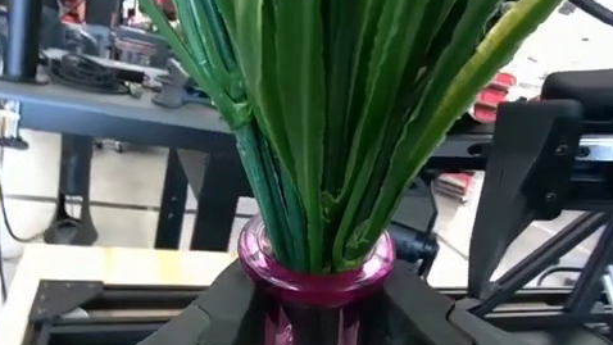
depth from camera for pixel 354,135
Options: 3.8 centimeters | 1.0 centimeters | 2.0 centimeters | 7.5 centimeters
7.5 centimeters
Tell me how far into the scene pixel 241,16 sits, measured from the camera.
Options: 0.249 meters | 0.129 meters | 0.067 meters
0.067 meters
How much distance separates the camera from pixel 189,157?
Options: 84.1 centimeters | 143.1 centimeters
84.1 centimeters
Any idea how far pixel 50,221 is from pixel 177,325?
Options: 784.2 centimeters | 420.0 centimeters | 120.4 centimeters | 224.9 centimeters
224.9 centimeters
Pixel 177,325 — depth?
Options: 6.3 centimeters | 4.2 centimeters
6.3 centimeters
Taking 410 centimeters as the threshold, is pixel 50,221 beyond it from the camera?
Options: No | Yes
No
